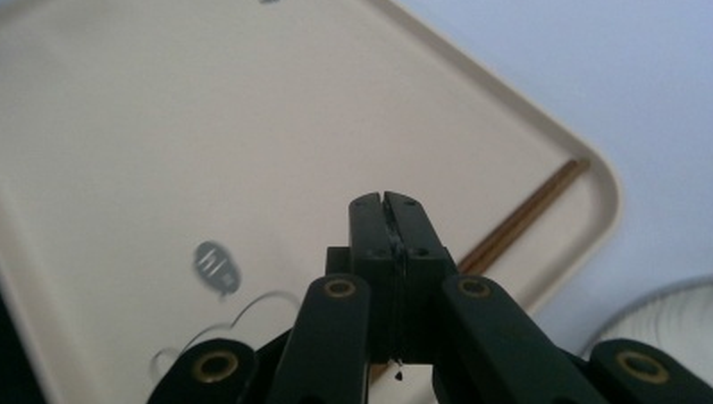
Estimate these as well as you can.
depth to the spot at (295,222) = 0.203 metres.
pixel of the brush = Not found.
depth order the chopsticks vs the spot at (31,42) - farther = The spot at (31,42).
